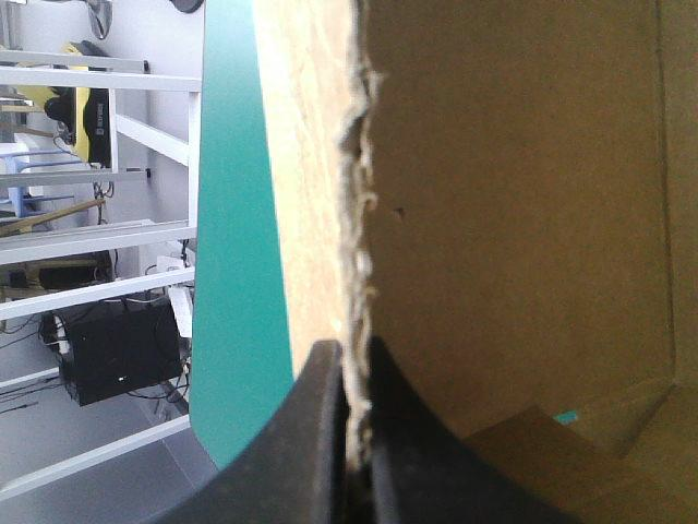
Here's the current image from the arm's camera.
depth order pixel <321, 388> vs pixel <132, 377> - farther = Pixel <132, 377>
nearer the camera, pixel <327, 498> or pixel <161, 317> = Pixel <327, 498>
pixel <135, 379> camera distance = 2.75 m
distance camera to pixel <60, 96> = 2.92 m
